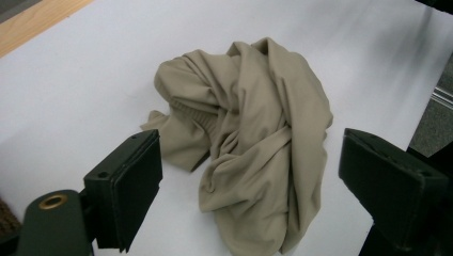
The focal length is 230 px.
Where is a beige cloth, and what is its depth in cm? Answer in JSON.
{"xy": [250, 115], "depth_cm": 17.4}
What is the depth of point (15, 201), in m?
0.24
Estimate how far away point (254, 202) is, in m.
0.17
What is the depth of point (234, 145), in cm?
20.0
